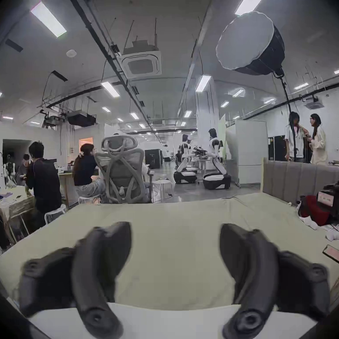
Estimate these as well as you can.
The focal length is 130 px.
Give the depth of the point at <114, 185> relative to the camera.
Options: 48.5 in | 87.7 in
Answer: 48.5 in
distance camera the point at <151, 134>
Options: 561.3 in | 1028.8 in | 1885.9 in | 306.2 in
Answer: 306.2 in
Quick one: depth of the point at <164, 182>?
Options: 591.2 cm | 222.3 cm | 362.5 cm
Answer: 222.3 cm
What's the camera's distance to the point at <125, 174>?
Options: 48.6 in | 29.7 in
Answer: 48.6 in
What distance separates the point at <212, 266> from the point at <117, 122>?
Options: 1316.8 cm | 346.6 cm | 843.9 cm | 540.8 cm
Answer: 843.9 cm
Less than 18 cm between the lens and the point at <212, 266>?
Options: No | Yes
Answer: No
